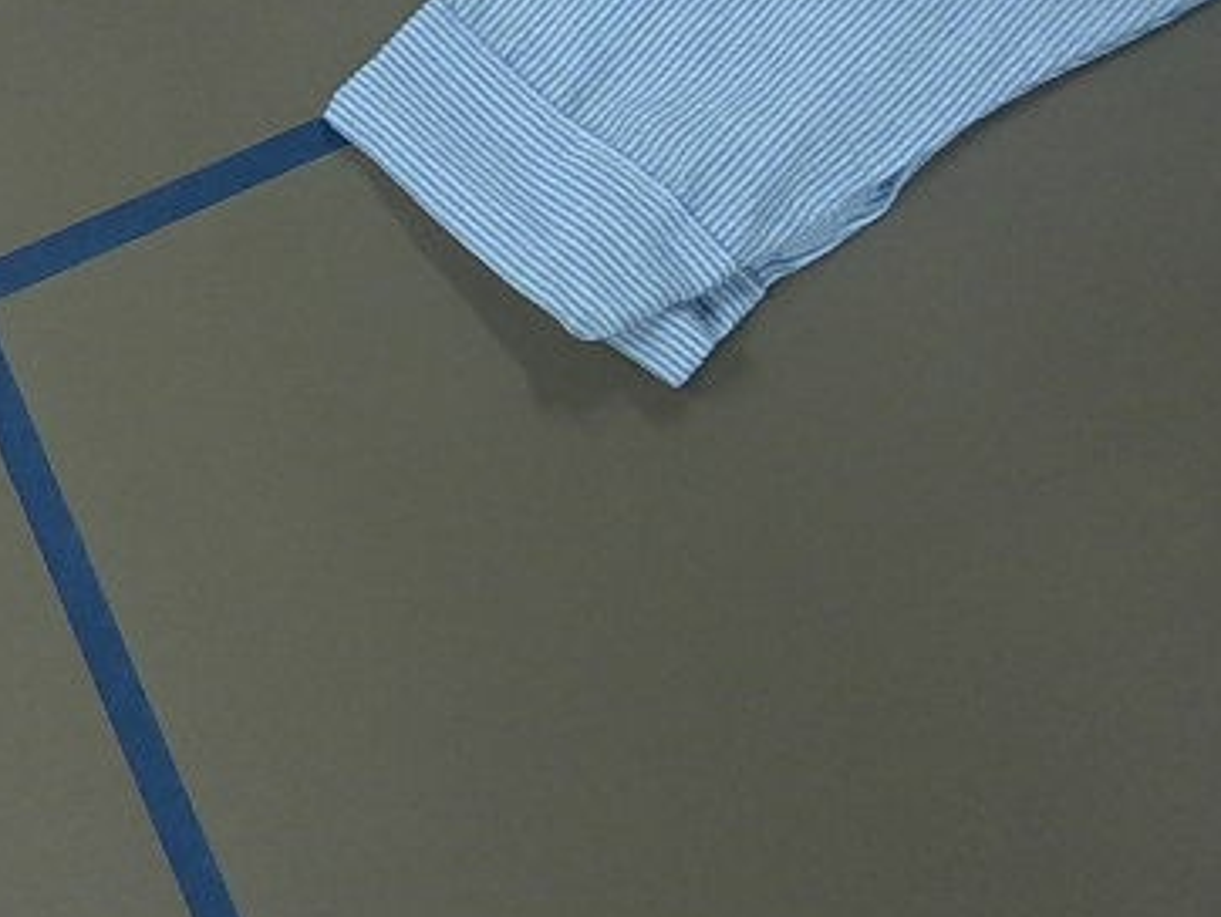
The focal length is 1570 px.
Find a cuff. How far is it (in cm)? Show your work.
Location: (548, 200)
Edge pixels: (376, 58), (714, 342)
Size in pixels = √((714 − 376)² + (342 − 58)²) = 441 px
Actual size ≈ 11.2 cm
Depth = focal length × actual size ÷ size in pixels = 1570 × 11.2 ÷ 441 = 39.9 cm
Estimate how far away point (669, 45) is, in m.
0.409
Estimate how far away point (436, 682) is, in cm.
37.9
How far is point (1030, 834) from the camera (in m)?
0.375
